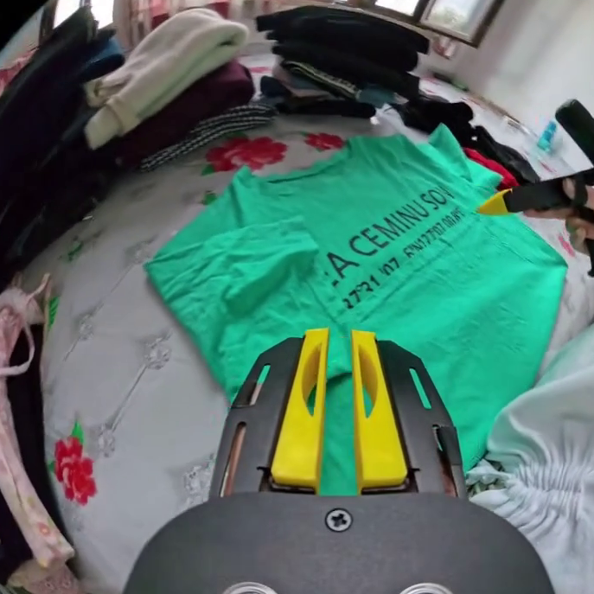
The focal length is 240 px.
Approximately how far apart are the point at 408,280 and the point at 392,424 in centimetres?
26.5

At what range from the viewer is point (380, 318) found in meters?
0.269

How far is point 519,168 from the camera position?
0.489 metres

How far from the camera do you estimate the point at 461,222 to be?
367mm

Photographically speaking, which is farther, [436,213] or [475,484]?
[436,213]

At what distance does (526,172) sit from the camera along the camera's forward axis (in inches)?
19.15

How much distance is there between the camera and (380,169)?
16.46 inches

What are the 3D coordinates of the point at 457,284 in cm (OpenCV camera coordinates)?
(22.5, -2.4, 29.6)

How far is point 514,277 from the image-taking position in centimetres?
31.1

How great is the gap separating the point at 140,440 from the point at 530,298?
0.593m

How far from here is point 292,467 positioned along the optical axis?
0.058 meters

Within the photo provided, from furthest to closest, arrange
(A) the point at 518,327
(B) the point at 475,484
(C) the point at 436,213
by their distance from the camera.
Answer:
1. (C) the point at 436,213
2. (A) the point at 518,327
3. (B) the point at 475,484

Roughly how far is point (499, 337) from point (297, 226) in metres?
0.317

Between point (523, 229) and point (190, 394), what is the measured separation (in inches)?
27.16

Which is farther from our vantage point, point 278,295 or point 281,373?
point 278,295

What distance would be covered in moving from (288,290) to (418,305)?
0.162m

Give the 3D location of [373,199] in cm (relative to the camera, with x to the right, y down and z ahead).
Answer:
(12.0, -16.4, 37.4)

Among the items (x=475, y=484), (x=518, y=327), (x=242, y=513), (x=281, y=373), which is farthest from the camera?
(x=518, y=327)

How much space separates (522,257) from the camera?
34.2cm

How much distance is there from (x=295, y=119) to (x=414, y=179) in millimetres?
335

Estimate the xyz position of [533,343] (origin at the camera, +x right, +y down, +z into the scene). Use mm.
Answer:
(357, 59, 249)

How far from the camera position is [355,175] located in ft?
1.322

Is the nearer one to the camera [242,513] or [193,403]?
[242,513]
